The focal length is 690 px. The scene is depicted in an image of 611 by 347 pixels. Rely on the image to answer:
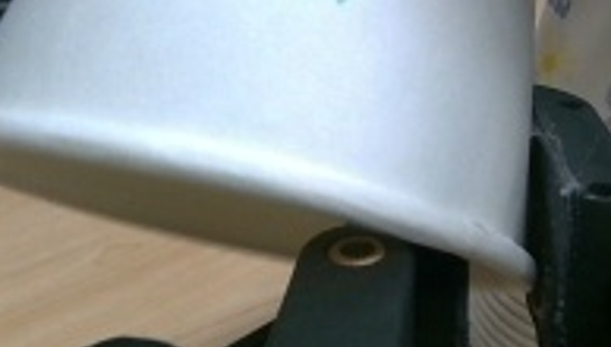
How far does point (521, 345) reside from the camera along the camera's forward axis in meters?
0.223

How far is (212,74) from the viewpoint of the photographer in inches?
2.81

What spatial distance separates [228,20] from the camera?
0.073 metres

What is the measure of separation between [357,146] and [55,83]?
32 millimetres

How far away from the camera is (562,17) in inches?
6.95

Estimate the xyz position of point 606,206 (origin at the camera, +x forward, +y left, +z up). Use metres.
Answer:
(0.069, -0.032, -0.004)

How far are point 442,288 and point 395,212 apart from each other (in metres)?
0.013

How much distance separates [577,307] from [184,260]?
266 millimetres

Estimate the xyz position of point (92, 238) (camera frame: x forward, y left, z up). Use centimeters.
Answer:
(33.9, 9.5, -2.9)

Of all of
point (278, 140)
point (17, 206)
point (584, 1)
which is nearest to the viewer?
point (278, 140)

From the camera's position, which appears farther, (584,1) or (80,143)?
(584,1)

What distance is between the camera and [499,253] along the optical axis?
7.6 cm

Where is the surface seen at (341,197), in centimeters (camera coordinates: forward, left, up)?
(6.9, -0.4, -0.2)

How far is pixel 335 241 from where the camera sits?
7.6 cm

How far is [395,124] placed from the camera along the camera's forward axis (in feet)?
0.237

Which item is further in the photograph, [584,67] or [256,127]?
[584,67]

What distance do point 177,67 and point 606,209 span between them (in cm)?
4.7

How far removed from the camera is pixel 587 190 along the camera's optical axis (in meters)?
0.071

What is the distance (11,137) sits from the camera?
7.6cm

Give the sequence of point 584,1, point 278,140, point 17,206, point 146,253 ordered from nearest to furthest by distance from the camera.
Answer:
point 278,140 < point 584,1 < point 146,253 < point 17,206

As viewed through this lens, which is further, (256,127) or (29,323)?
(29,323)

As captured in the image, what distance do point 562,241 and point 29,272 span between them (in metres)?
0.287

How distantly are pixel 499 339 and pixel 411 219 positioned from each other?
0.581 ft
